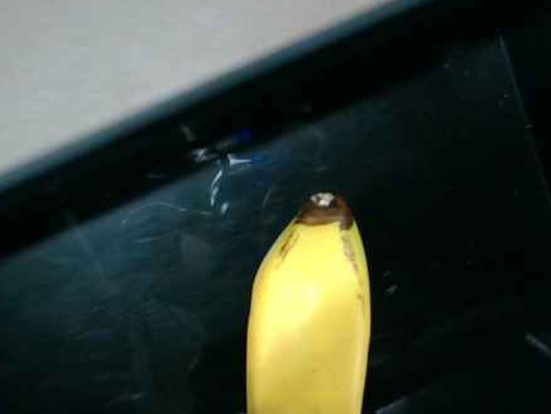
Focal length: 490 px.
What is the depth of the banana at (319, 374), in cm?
14.0
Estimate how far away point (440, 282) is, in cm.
25.0
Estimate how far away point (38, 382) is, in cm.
23.2
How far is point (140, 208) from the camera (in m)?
0.22
